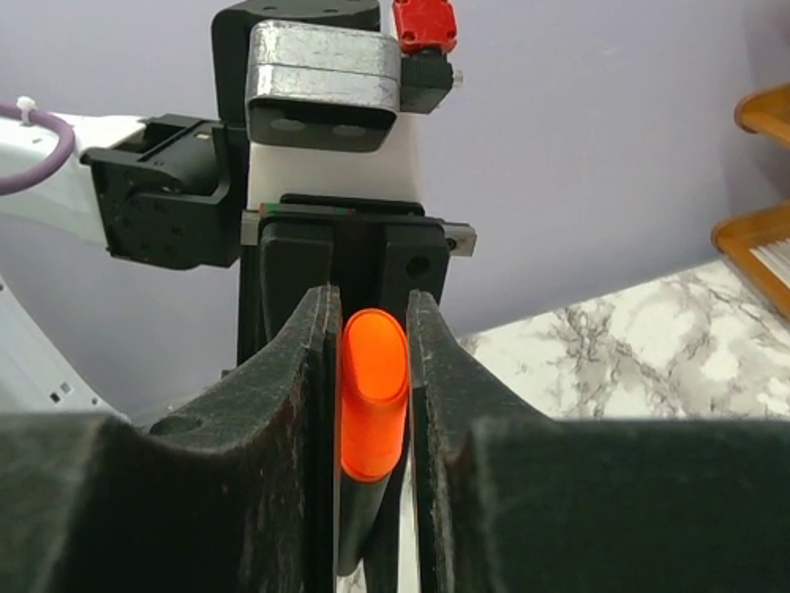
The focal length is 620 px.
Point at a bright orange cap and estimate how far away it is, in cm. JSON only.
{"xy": [375, 347], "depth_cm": 13.8}
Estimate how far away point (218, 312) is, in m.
0.761
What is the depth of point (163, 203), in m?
0.286
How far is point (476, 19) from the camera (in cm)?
63.2
